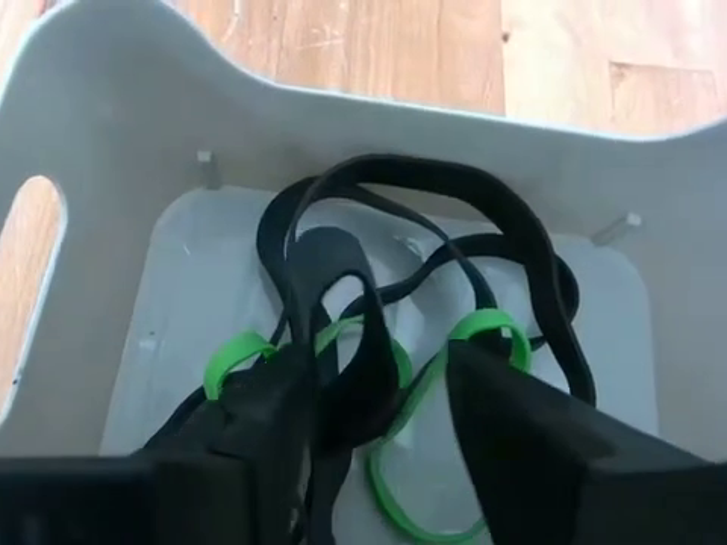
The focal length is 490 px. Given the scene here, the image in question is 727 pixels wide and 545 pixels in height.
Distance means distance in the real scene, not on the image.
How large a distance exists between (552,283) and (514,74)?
0.11m

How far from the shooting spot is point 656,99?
0.705 feet

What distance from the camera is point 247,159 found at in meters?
0.15

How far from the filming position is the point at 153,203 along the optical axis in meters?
0.15

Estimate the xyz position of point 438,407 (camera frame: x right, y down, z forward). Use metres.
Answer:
(0.024, 0.044, 0.161)

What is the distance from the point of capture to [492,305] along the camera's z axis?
15.2 centimetres

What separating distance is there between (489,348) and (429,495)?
0.176 ft

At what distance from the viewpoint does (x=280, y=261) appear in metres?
0.15

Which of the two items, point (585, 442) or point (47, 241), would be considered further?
point (47, 241)

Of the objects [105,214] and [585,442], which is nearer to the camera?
[585,442]

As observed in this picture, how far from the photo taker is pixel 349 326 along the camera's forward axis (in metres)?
0.14

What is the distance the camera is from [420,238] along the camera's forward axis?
174 millimetres

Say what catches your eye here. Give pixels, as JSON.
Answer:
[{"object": "rubber bands", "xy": [411, 288]}]

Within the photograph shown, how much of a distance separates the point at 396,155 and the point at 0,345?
0.14 metres

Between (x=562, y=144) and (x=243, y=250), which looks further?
(x=243, y=250)

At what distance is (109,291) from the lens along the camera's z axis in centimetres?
13.9

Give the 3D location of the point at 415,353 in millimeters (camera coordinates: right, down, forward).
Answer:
(17, 27, 164)

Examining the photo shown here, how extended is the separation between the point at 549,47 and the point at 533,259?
115 millimetres
